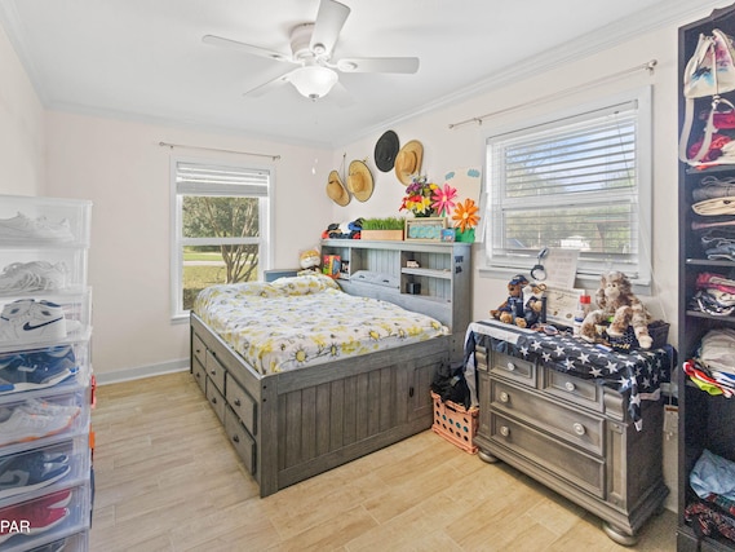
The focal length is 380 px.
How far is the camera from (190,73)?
2.63 meters

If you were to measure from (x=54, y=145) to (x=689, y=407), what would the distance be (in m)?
4.68

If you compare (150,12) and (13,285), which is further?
(150,12)

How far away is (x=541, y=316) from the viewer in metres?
2.32

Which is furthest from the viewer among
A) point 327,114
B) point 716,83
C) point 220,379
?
point 327,114

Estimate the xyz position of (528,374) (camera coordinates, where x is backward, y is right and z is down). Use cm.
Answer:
(-211, 88, 54)

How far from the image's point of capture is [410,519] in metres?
1.85

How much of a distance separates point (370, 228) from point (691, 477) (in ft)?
9.26

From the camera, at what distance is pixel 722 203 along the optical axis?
1603mm

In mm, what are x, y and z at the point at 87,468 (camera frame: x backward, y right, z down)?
(-1479, -1141, 782)

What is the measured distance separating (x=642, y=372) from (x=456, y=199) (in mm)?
1764

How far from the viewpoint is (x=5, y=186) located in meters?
1.94

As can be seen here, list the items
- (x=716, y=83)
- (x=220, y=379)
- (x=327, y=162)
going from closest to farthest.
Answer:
1. (x=716, y=83)
2. (x=220, y=379)
3. (x=327, y=162)

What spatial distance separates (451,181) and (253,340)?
1.99 metres

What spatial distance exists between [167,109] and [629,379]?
393cm

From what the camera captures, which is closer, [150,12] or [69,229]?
[69,229]

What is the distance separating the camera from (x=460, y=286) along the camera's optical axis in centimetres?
288

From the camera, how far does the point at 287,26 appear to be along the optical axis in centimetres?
204

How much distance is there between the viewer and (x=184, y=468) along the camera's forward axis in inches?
86.7

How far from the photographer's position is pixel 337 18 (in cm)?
168

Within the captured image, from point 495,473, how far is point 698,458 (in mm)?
936

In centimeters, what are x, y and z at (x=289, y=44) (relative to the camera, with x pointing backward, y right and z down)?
(-222, -46, -138)

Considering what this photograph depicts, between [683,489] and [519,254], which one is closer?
[683,489]
